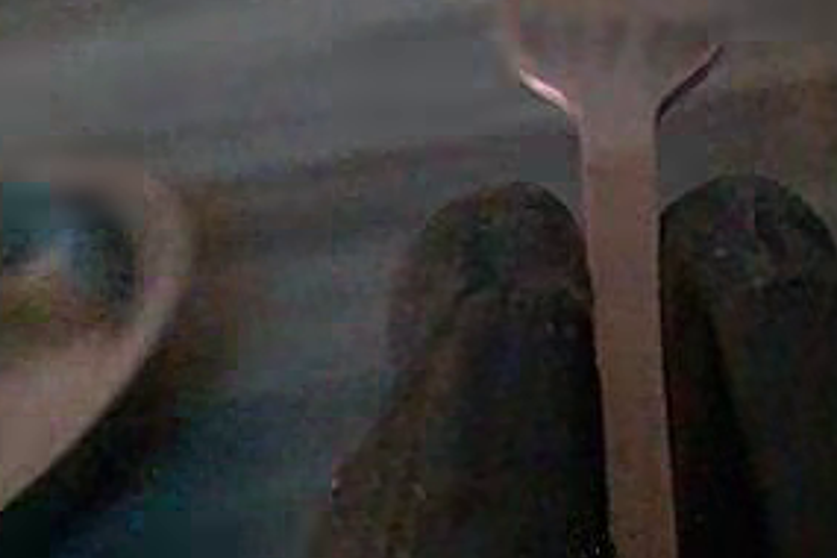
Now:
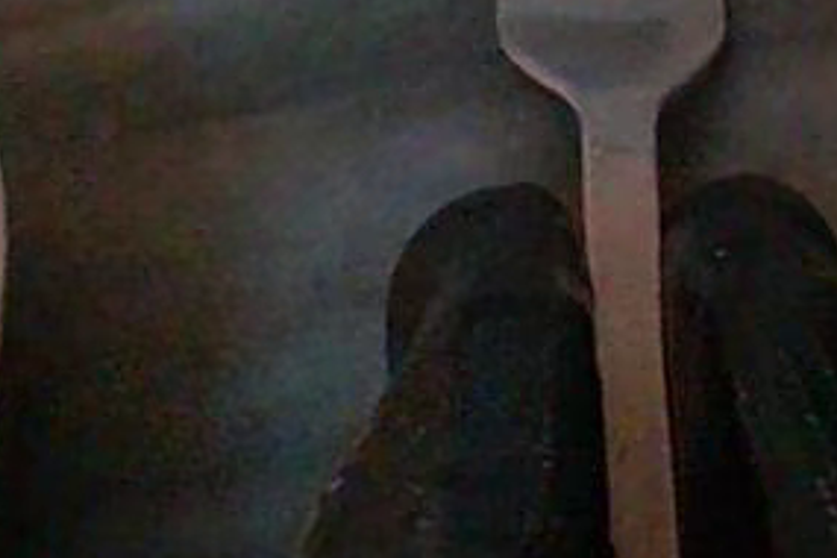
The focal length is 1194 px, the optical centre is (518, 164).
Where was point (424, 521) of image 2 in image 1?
on the gripper
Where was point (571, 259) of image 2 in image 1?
on the gripper
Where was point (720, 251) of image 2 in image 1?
on the gripper
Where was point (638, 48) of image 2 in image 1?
moved
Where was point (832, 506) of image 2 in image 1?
on the gripper
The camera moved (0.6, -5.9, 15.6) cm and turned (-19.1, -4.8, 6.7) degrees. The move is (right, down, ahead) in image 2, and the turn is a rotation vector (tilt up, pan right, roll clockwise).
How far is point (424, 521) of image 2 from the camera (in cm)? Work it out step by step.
Same point in image 1: it moves with the camera, so can't triangulate
Estimated depth ≈ 6.2 cm
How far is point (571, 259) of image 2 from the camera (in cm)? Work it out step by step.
Same point in image 1: it moves with the camera, so can't triangulate
Estimated depth ≈ 9.5 cm
